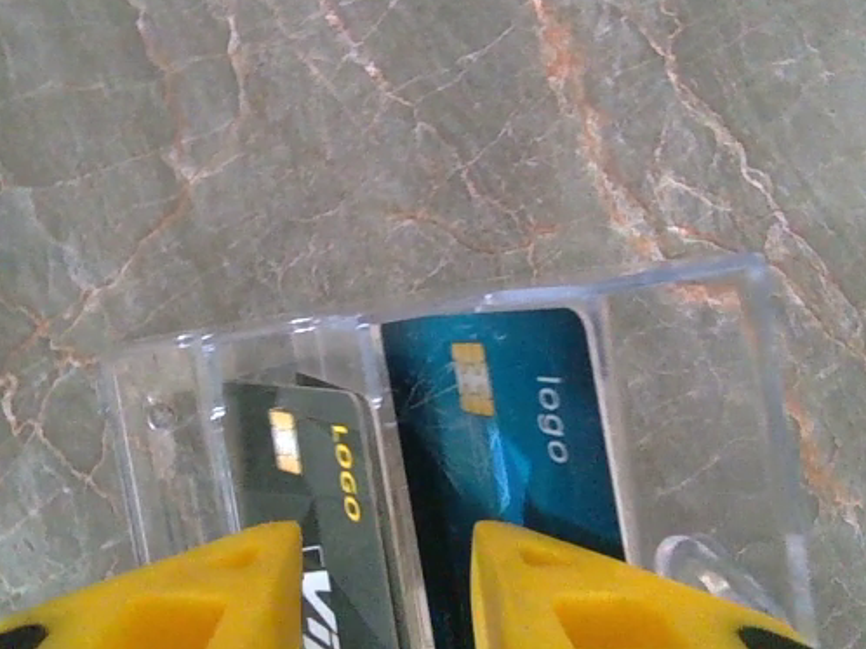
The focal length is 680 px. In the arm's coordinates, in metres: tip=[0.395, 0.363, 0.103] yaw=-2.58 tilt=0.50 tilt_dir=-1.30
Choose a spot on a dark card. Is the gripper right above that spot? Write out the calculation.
Dark card: pixel (339, 496)
Going straight down, the gripper lands at: (384, 537)
Error right in the picture ≈ -0.006 m
Error up in the picture ≈ 0.004 m
Picture right, in the arm's axes = (cos(yaw), sin(yaw)) = (cos(-2.58), sin(-2.58)) = (-0.846, -0.533)
Picture up, in the arm's axes = (-sin(yaw), cos(yaw)) = (0.533, -0.846)
Move = error right × picture right + error up × picture up = -0.006 × (-0.846, -0.533) + 0.004 × (0.533, -0.846) = (0.007, 0.000) m
New position = tip + move = (0.395, 0.363) + (0.007, 0.000) = (0.402, 0.363) m
Distance to move = √(0.007² + 0.000²) = 0.007 m
Lined up (within 0.02 m)? 0.007 < 0.02, so yes
